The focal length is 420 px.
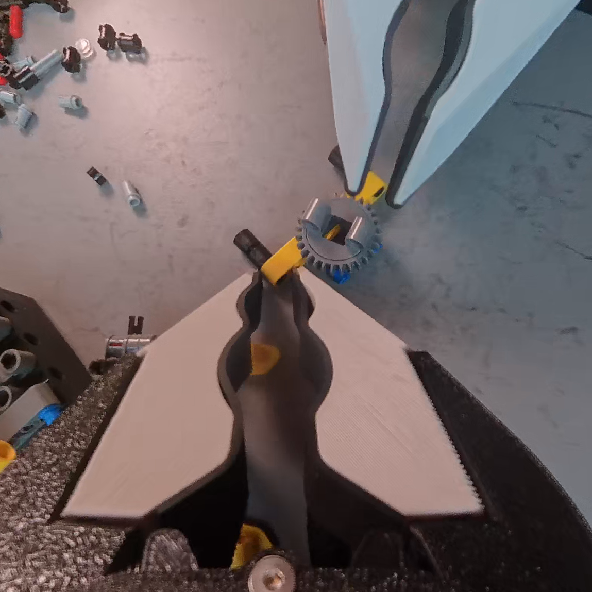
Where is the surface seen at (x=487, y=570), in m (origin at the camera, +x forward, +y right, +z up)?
(0.056, 0.026, -0.038)

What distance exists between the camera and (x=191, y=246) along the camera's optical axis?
0.164m

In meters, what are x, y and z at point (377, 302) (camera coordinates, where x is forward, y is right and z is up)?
(0.149, 0.029, -0.003)

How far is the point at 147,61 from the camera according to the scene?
19.1 centimetres

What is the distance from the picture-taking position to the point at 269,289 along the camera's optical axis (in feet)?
0.511

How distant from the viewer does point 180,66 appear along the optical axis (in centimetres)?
18.8

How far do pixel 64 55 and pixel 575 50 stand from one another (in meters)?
0.211

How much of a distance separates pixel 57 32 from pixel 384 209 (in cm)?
18.0

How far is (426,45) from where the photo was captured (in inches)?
6.85

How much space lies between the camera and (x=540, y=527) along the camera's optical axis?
0.061m

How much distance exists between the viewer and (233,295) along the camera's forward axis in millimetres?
117

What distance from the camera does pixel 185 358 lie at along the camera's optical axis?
93 mm

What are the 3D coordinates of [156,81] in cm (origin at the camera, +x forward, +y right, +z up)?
(18.8, -6.2, 9.4)

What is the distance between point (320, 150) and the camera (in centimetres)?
16.8

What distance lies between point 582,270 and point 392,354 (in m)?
0.089
